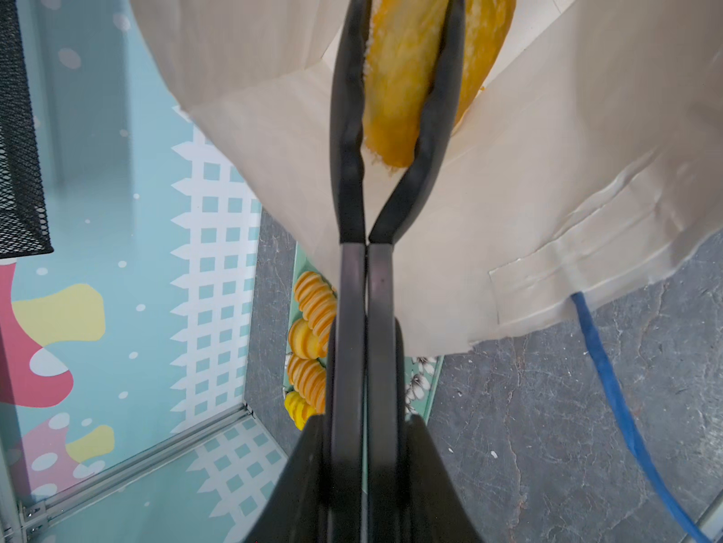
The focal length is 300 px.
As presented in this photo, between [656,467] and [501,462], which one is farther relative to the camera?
[501,462]

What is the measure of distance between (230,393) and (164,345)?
0.813 ft

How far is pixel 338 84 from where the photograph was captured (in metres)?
0.090

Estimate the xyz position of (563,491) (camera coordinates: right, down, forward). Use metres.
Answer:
(0.217, 0.220, 0.328)

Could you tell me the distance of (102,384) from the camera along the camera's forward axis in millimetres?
587

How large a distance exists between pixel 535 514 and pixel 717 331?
256mm

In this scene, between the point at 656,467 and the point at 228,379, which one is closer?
the point at 656,467

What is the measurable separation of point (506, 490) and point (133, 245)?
26.15 inches

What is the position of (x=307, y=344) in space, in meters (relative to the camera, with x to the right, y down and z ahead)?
(-0.093, 0.116, 0.524)

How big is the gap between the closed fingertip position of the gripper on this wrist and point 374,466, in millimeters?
28

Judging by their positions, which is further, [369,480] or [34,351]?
[34,351]

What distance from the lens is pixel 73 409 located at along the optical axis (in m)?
0.566

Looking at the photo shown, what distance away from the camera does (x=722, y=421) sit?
244mm

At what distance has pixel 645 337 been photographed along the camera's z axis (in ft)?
0.879

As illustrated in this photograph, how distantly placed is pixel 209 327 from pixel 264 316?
133 millimetres

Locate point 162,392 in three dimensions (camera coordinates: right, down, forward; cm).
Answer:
(-43.9, 24.9, 68.0)

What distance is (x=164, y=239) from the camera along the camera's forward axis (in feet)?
1.857

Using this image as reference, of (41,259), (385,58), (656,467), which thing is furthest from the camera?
(41,259)

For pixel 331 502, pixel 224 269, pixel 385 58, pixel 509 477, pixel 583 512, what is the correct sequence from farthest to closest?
pixel 224 269
pixel 509 477
pixel 583 512
pixel 385 58
pixel 331 502

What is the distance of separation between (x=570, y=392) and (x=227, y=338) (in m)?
0.700

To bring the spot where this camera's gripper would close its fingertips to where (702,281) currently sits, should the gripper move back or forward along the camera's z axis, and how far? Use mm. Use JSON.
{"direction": "forward", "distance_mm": 145}

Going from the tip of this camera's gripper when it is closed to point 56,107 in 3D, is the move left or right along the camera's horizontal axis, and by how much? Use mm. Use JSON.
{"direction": "left", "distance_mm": 414}

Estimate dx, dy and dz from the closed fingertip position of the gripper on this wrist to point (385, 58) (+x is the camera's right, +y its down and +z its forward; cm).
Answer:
(0.7, -11.3, 0.1)

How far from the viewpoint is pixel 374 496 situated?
0.066 metres

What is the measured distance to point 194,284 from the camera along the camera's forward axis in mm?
639

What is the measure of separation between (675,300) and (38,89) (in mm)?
739

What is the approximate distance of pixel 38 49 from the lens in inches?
14.95
